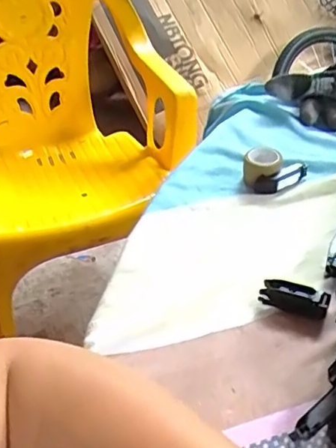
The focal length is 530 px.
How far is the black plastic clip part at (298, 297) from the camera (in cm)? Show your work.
Opposite edges: (260, 289), (327, 308)
Actual size ≈ 5.0 cm
Size in the image = sqrt((327 - 260)^2 + (308 - 289)^2) = 70 px
Distance = focal length * actual size / size in the image = 530 * 5.0 / 70 = 37.9 cm
